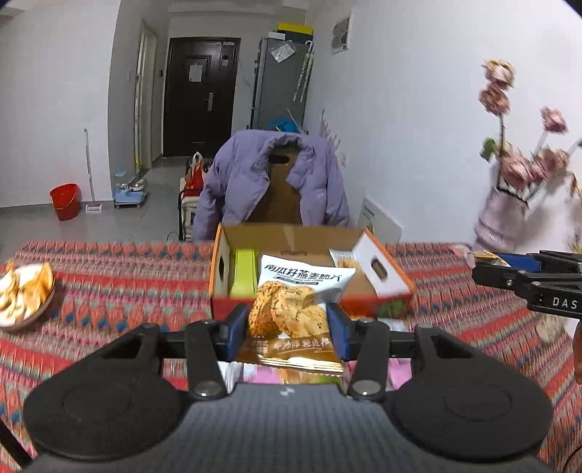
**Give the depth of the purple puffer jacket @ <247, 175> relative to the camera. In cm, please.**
113.2 cm

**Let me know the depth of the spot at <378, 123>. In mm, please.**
1401 mm

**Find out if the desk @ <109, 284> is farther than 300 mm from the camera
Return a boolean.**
true

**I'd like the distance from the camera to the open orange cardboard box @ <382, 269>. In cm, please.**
51.9 cm

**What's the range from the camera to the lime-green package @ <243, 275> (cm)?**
48.7 cm

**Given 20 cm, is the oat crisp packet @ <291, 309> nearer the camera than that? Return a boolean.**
true

